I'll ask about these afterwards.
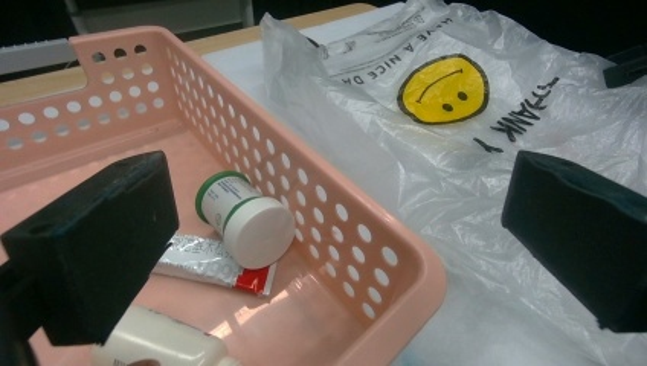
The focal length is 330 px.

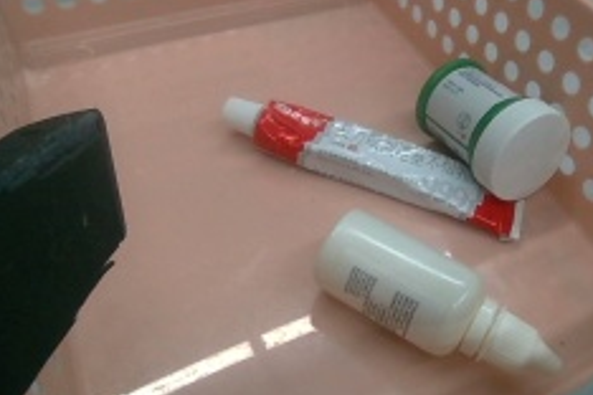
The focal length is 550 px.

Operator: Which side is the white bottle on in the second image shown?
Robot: Right.
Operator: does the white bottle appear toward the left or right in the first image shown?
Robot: Left.
